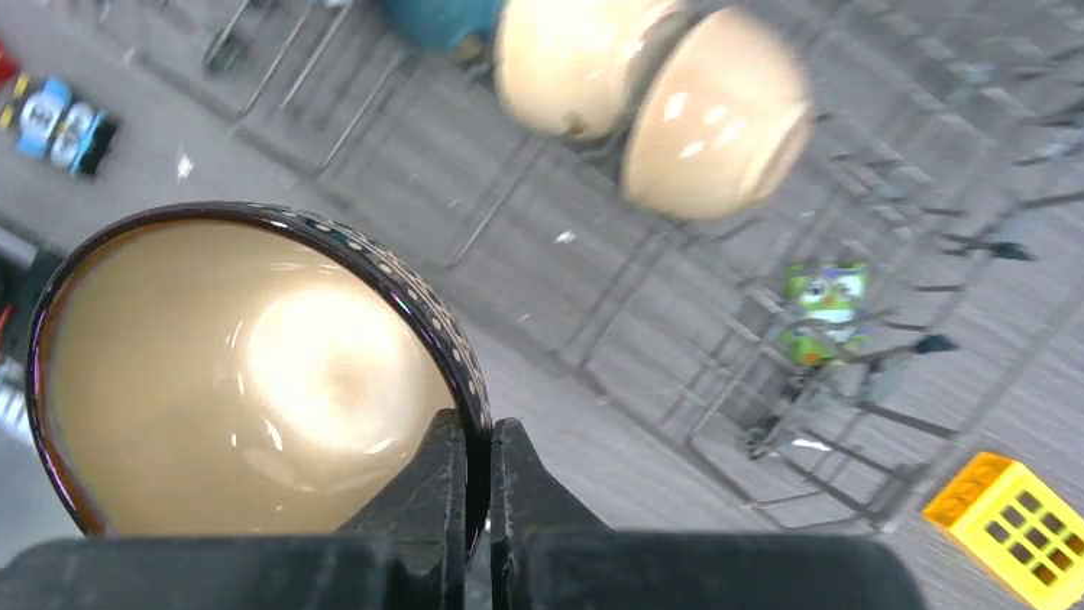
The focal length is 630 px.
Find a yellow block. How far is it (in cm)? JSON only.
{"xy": [1002, 515], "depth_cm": 41.6}
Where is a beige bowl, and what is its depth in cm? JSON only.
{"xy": [721, 131], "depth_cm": 31.6}
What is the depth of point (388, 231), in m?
0.45
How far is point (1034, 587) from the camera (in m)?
0.42
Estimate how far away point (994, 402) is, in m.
0.44
